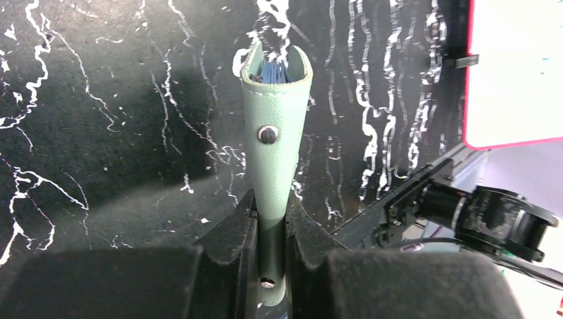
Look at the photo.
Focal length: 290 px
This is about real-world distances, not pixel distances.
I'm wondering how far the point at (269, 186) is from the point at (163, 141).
Around 119 mm.
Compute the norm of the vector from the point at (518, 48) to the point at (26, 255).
Around 545 mm, point to point.
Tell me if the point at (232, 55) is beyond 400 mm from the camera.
nope
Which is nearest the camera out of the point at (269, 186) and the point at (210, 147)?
That would be the point at (269, 186).
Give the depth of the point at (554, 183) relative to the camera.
Roughly 560 mm.
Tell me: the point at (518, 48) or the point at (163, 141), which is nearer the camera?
The point at (163, 141), it seems.
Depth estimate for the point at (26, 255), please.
159 mm from the camera.
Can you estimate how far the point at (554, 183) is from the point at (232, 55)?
Approximately 691 mm.
